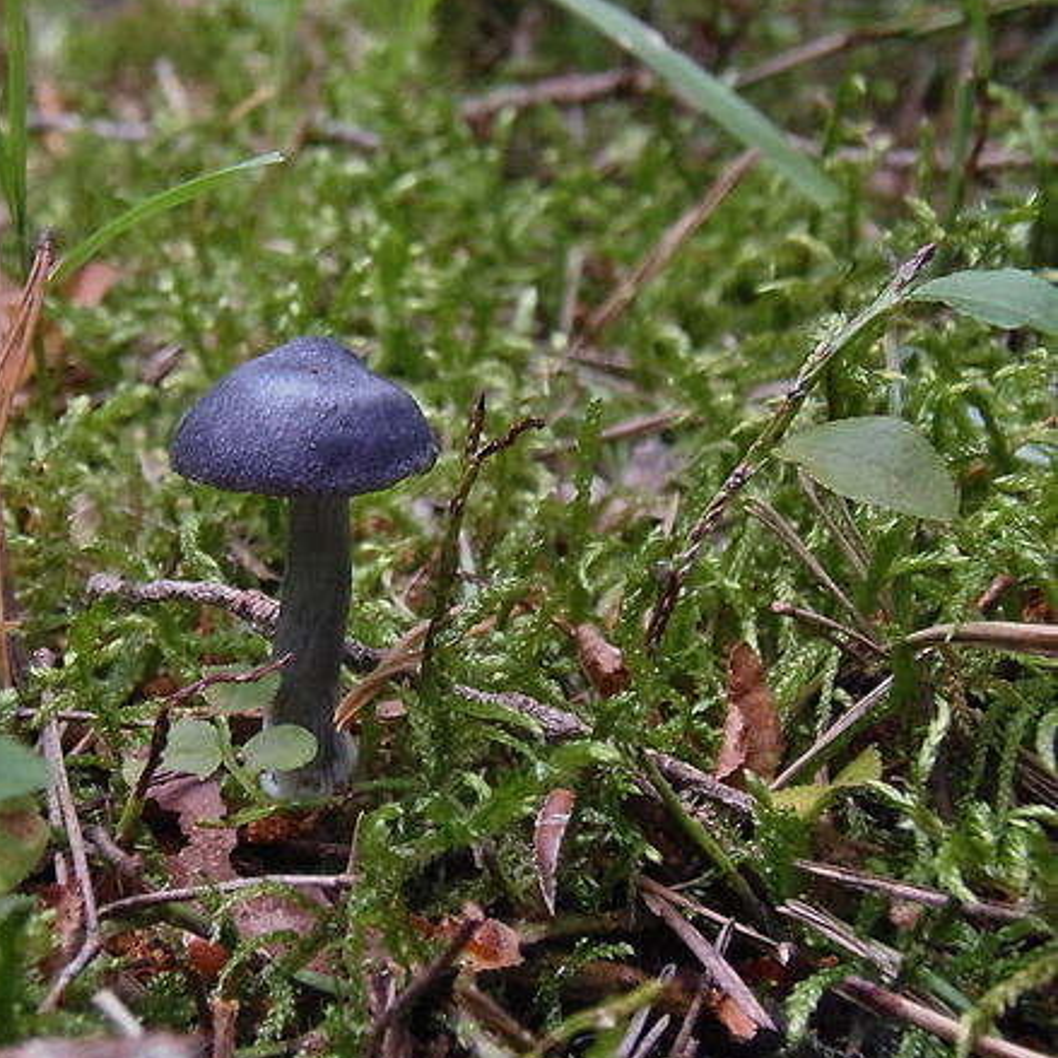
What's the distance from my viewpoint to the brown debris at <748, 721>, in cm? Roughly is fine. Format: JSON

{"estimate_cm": 18}

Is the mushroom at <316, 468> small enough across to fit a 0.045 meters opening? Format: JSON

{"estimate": true}

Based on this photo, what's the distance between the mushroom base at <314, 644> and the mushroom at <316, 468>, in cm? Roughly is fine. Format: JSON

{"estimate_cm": 3}

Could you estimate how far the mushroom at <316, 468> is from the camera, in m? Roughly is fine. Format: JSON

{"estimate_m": 0.16}

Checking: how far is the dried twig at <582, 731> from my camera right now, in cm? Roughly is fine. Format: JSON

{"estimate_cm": 18}

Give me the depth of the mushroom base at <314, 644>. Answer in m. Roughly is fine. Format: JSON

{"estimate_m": 0.18}

